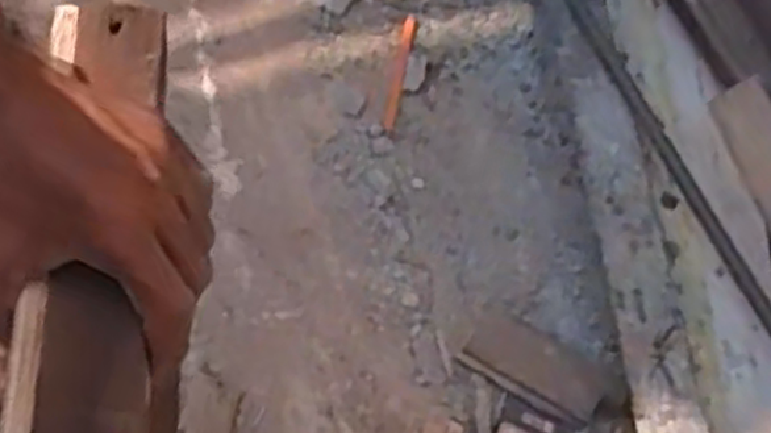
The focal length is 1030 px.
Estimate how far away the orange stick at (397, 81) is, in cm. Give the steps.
Edge pixels: (410, 15), (386, 133)
Real size ~ 13.6 cm
Apparent size = sqrt((410 - 386)**2 + (133 - 15)**2) = 120 px
Depth = focal length * real size / apparent size = 1030 * 13.6 / 120 = 116.7 cm
